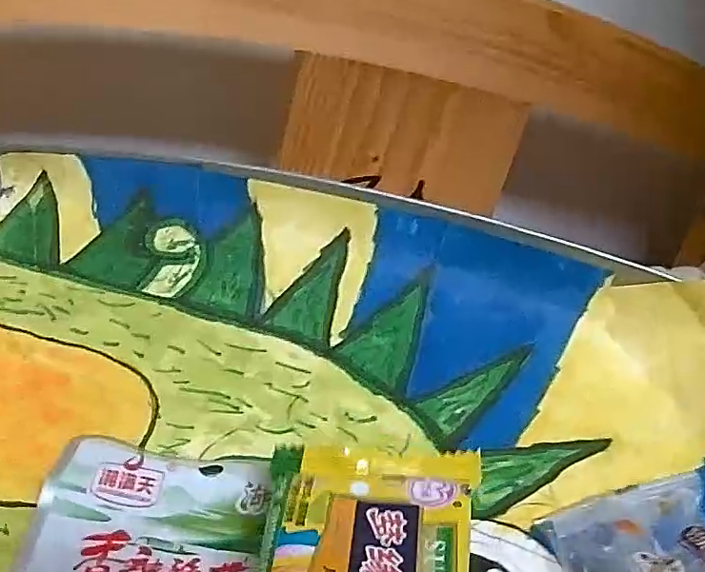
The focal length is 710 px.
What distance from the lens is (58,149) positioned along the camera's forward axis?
291 millimetres

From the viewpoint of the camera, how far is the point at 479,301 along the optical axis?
28.4 cm

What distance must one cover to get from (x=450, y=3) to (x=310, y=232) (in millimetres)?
129

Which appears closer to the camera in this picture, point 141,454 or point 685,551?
point 685,551

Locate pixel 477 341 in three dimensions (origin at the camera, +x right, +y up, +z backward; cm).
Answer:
(4.9, -2.1, -27.4)

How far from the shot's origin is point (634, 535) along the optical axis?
200 millimetres

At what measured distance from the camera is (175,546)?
0.18 meters

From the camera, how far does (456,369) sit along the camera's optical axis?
0.865 feet

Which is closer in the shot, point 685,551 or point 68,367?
point 685,551

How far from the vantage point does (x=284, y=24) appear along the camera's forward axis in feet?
0.97

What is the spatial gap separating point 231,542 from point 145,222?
0.503 ft

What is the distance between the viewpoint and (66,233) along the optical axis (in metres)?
0.29

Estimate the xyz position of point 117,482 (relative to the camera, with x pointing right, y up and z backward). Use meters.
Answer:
(-0.072, -0.057, -0.200)

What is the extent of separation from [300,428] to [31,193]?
0.17 meters

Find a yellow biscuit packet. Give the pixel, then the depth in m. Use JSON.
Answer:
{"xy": [368, 550], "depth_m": 0.148}

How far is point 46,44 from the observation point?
287 mm

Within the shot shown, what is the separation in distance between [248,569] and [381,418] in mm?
80

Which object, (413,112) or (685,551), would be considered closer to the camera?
(685,551)
